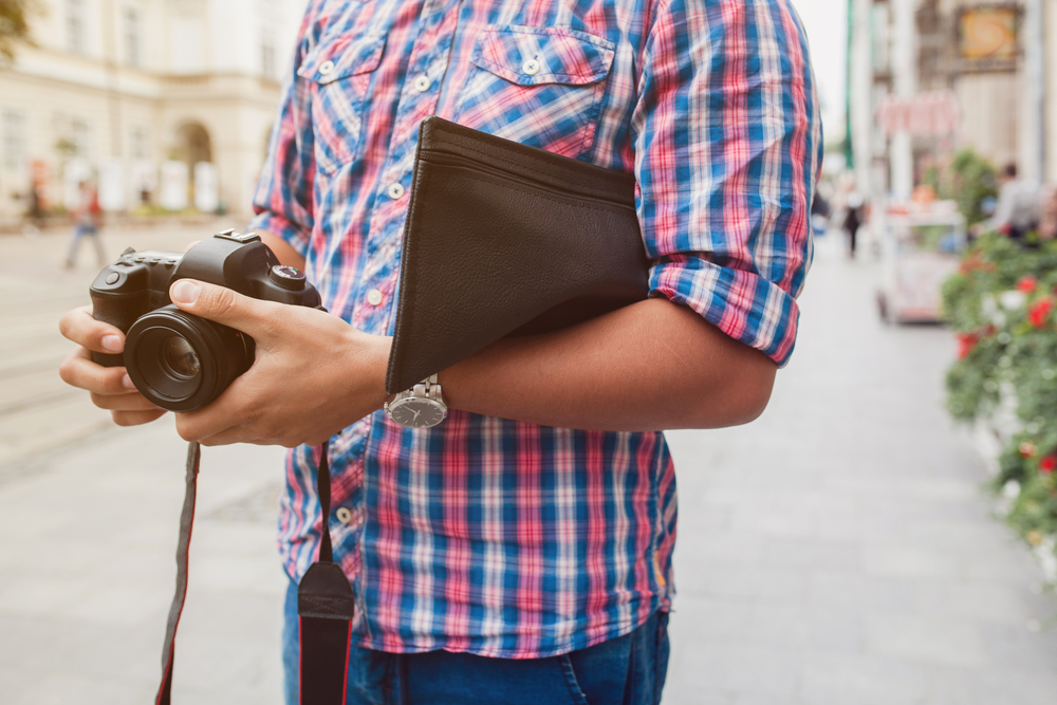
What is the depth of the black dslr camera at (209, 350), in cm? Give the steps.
Opposite edges: (102, 366), (260, 237)
Real size: about 20.9 cm
Apparent size = sqrt((260 - 102)^2 + (366 - 237)^2) = 204 px
Focal length: about 870 px
Depth = focal length * real size / apparent size = 870 * 20.9 / 204 = 89.1 cm
